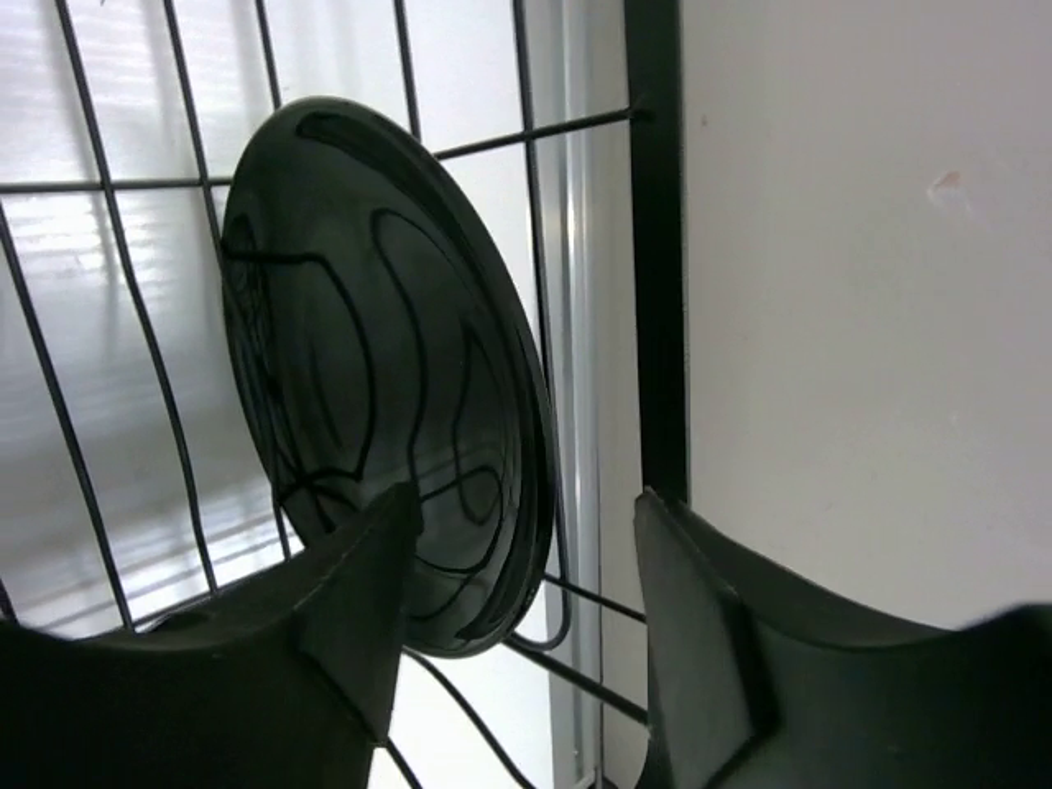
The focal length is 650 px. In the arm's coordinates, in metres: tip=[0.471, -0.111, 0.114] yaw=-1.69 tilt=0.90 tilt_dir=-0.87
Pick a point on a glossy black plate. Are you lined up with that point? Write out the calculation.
Glossy black plate: at (341, 280)
Where the gripper would land if lowered straight down: (301, 396)
Offset right in the picture ≈ -0.018 m, after correcting for the viewing angle (in raw pixels, the point is right of the landing spot)
Offset up in the picture ≈ 0.047 m
Picture right, in the arm's axes = (cos(yaw), sin(yaw)) = (cos(-1.69), sin(-1.69)) = (-0.119, -0.993)
Picture up, in the arm's axes = (-sin(yaw), cos(yaw)) = (0.993, -0.119)
Move = offset right * picture right + offset up * picture up = -0.018 * (-0.119, -0.993) + 0.047 * (0.993, -0.119) = (0.049, 0.012) m
New position = tip + move = (0.471, -0.111) + (0.049, 0.012) = (0.520, -0.099) m
Length of the move = sqrt(0.049^2 + 0.012^2) = 0.050 m
Lined up (within 0.02 m)? 0.050 >= 0.02, so no
